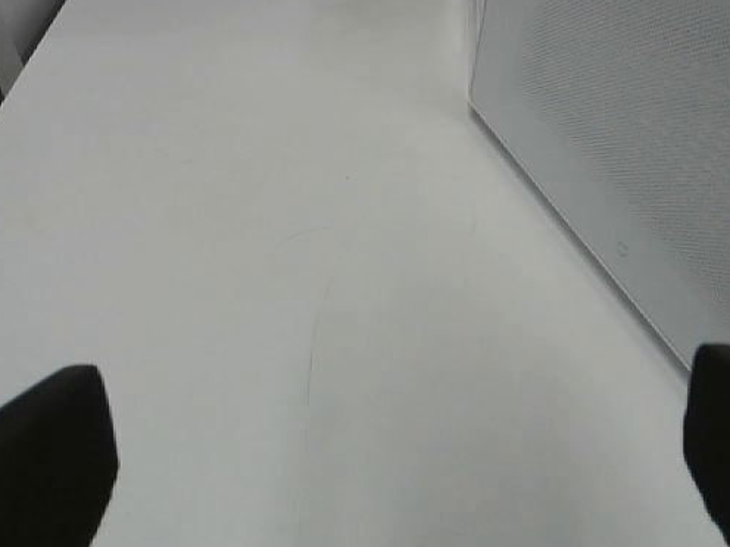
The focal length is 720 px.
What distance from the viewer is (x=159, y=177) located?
0.505m

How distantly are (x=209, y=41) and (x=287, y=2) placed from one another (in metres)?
0.087

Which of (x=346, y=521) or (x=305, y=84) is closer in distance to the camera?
(x=346, y=521)

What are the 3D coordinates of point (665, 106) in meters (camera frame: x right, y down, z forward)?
(0.151, -0.084, 0.357)

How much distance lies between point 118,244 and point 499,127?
10.78 inches

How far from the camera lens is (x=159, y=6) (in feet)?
2.080

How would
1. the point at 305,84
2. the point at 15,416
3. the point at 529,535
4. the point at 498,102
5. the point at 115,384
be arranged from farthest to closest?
the point at 305,84 > the point at 498,102 > the point at 115,384 > the point at 529,535 > the point at 15,416

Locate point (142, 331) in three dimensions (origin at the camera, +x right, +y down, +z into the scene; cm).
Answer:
(-12.8, 3.3, 42.8)

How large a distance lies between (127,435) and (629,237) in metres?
0.300

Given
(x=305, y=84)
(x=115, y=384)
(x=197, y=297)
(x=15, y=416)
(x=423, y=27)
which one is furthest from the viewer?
(x=423, y=27)

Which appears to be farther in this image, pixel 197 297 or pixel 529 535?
pixel 197 297

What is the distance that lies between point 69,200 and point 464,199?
0.861 ft

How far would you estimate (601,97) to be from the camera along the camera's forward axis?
1.318 feet

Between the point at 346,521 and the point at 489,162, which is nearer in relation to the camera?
the point at 346,521

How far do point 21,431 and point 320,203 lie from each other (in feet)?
1.314

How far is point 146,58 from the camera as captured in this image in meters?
0.588

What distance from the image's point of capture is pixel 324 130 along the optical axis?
539 millimetres

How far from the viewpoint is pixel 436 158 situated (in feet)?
1.714

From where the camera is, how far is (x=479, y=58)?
0.516 metres

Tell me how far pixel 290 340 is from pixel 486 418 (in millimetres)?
120

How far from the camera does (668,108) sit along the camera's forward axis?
1.166ft

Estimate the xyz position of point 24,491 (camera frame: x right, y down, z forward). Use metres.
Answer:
(-0.044, 0.028, 0.099)

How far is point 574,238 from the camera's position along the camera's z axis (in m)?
0.478
